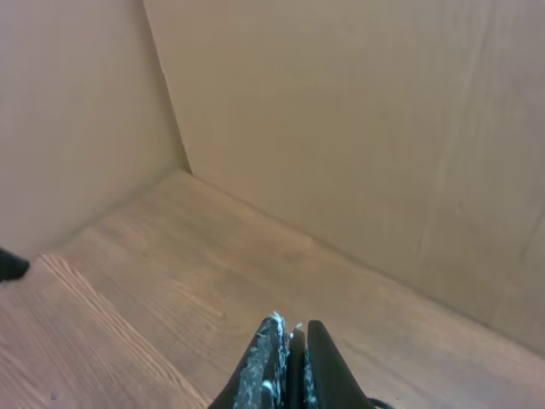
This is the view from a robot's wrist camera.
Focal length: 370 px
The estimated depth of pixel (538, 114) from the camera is 389 mm.
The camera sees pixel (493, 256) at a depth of 533 mm.
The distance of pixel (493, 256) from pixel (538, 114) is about 234 mm.
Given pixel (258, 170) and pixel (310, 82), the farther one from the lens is pixel (258, 170).
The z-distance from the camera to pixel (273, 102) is 683 mm.
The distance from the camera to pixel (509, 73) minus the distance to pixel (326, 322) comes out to -280 mm.
